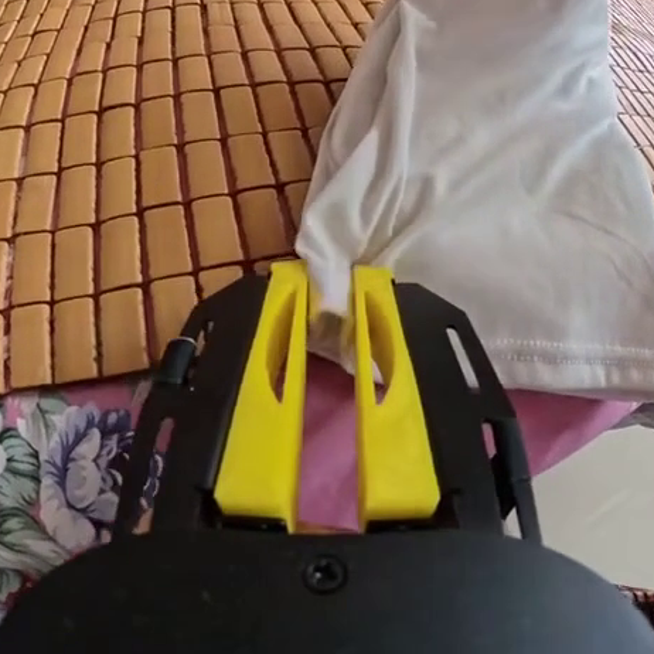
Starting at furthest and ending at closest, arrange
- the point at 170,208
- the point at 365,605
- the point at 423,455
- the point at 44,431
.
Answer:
1. the point at 170,208
2. the point at 44,431
3. the point at 423,455
4. the point at 365,605

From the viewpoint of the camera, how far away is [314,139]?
19.5cm

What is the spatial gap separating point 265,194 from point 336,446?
0.382 ft

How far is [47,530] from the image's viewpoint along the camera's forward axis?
125 millimetres

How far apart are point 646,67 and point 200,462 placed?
55.5 cm

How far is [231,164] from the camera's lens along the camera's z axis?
183mm

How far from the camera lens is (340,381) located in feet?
0.522

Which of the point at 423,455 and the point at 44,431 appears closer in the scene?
the point at 423,455

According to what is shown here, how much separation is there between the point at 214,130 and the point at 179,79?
5.0cm

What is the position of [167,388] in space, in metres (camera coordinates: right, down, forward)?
(-0.034, 0.014, 0.082)

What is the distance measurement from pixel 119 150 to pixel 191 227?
64mm

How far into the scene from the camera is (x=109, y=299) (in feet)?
0.506

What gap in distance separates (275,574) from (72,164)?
8.12 inches

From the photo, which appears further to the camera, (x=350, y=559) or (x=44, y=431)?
(x=44, y=431)

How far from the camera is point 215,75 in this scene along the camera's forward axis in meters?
0.199

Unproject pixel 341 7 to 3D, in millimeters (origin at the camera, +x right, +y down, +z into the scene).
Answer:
(10, -252, 252)

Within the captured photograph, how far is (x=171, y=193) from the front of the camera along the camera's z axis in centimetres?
17.3

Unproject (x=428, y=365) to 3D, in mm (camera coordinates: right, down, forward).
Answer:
(23, 9, 88)

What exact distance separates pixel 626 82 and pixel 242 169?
38.8cm

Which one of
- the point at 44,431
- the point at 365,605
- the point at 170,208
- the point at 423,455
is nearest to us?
the point at 365,605

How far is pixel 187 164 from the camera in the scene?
179mm

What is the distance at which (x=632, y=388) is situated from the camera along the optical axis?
171mm

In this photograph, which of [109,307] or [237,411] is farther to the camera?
[109,307]
